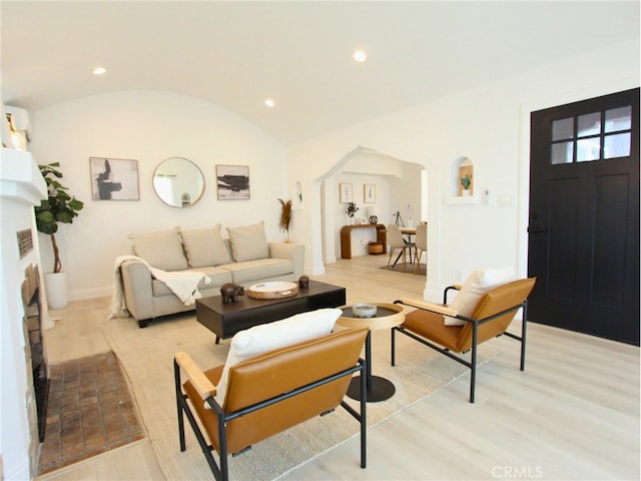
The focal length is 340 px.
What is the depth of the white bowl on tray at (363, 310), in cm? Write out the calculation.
Edges: (351, 310), (377, 310)
True size: about 16.6 cm
Apparent size = 377 - 351 = 26 px
Depth = focal length * true size / apparent size = 340 * 16.6 / 26 = 217.1 cm
